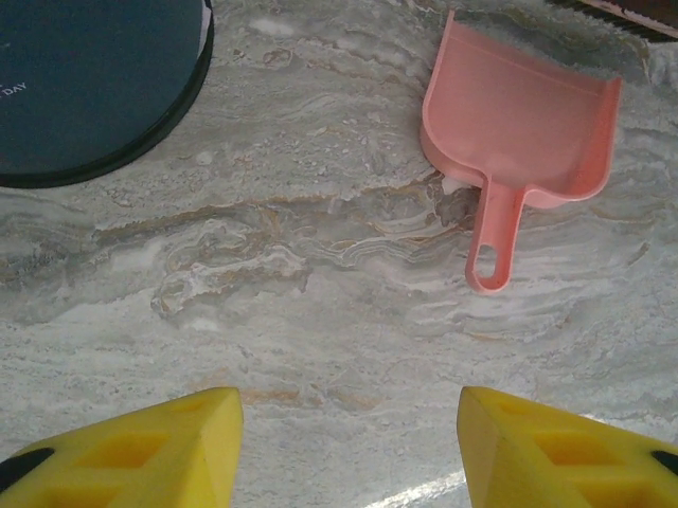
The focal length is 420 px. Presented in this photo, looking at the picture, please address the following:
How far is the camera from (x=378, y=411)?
0.896 feet

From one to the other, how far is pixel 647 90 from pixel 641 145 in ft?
0.16

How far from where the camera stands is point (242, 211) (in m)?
0.29

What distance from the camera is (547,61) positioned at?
12.79 inches

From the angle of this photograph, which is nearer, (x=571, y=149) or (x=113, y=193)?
(x=113, y=193)

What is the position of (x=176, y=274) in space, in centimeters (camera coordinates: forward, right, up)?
(27.7, -11.2, -1.3)

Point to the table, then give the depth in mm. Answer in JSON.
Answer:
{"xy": [318, 307], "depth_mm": 281}

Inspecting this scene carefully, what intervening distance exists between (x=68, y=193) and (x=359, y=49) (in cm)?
23.2

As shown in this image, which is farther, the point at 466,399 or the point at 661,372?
the point at 661,372

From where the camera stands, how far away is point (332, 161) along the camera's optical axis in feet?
0.98

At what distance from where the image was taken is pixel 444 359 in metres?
0.28

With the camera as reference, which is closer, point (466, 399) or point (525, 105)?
point (466, 399)

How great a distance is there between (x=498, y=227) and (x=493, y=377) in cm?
10.3

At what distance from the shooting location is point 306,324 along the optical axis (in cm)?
27.9

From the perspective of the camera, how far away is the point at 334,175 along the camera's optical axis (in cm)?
29.7

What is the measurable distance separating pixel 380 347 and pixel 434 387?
1.78 inches

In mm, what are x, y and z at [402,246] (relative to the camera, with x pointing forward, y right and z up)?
(293, 41, 6)

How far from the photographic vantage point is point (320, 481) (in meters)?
0.26
